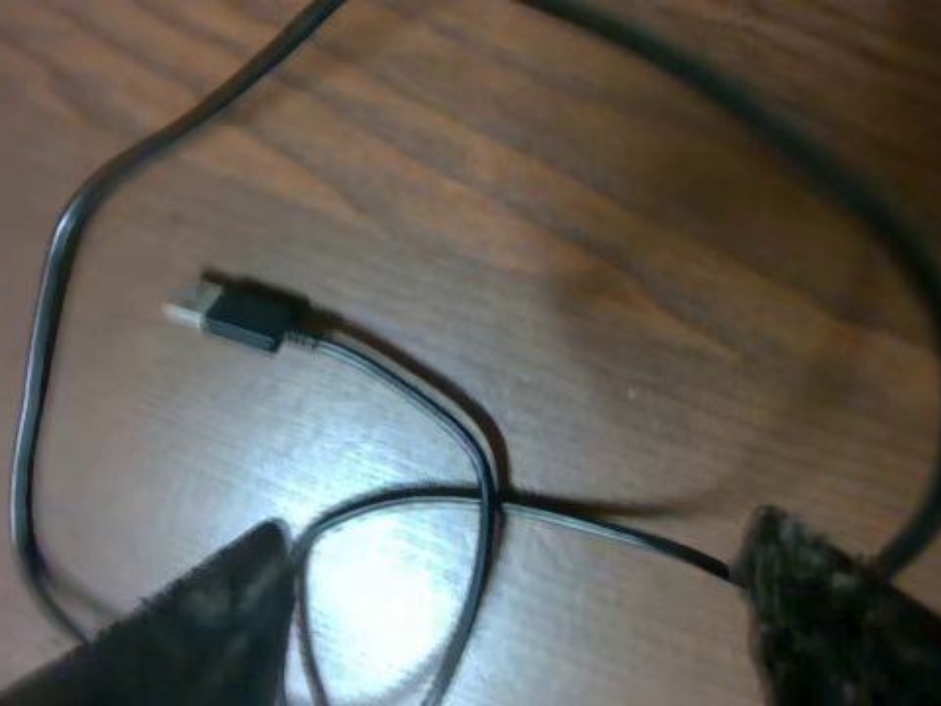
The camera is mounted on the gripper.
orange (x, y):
not visible
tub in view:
false
